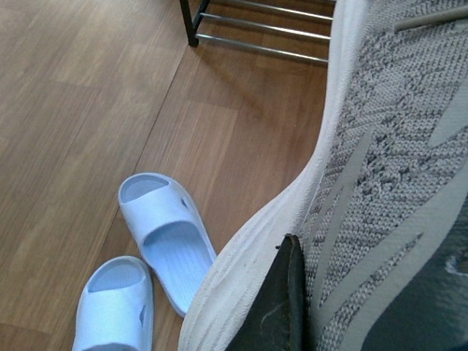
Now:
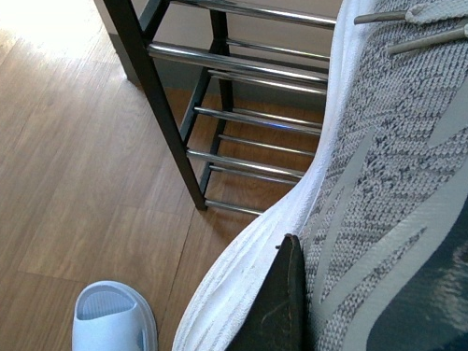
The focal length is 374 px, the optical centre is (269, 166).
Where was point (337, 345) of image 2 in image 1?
on the gripper
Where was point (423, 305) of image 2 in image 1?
on the gripper
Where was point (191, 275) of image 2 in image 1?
hidden
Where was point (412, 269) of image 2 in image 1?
on the gripper
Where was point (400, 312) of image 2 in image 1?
on the gripper
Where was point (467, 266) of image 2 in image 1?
on the gripper
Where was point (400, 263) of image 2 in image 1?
on the gripper
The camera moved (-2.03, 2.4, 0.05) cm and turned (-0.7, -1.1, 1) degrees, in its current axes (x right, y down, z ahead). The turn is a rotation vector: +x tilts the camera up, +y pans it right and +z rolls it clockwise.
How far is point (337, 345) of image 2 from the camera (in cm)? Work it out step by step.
In image 1: it moves with the camera, so can't triangulate
Depth ≈ 6.3 cm
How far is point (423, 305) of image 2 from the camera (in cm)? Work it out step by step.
In image 1: it moves with the camera, so can't triangulate
Depth ≈ 6.0 cm
